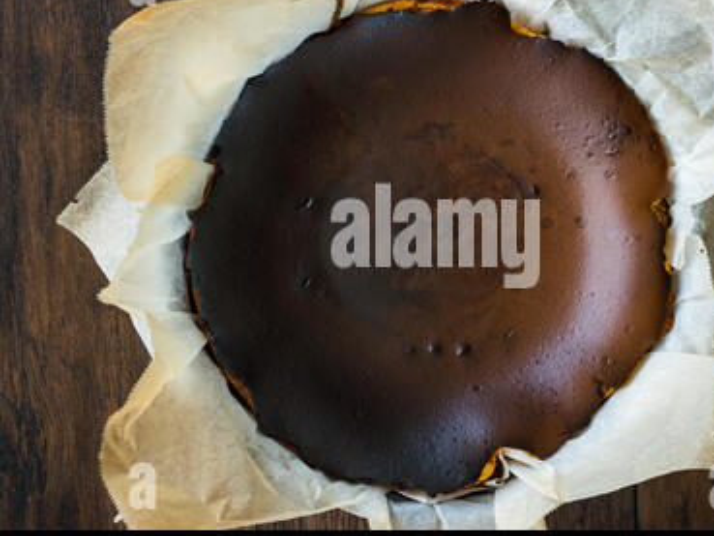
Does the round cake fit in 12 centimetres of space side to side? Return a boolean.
False

